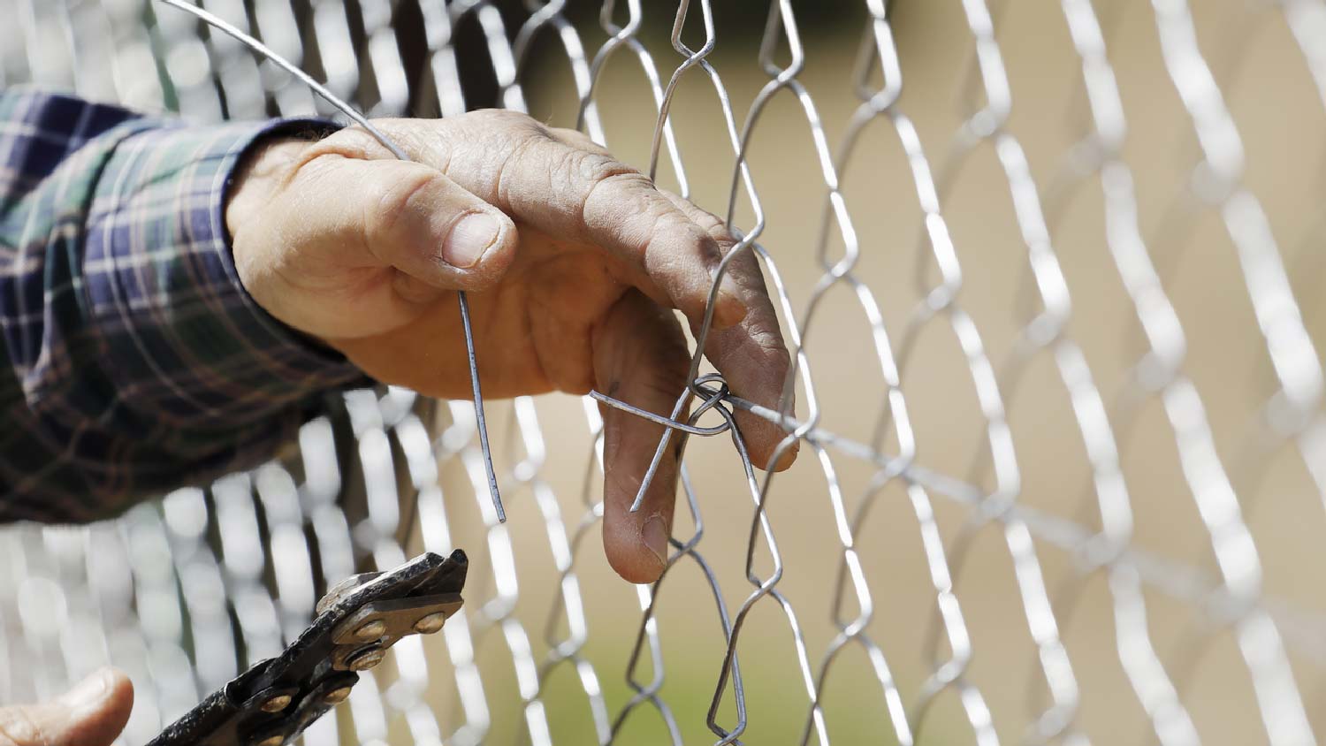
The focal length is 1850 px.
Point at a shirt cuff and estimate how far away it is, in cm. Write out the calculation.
Location: (193, 284)
Edge pixels: (145, 130), (235, 424)
Apparent size = sqrt((235 - 145)**2 + (424 - 130)**2) = 307 px
Real size ~ 9.0 cm
Distance from the camera = focal length * real size / apparent size = 1850 * 9.0 / 307 = 54.2 cm
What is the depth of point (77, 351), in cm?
56.7
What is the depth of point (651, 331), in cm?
43.2
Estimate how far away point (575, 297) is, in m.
0.451
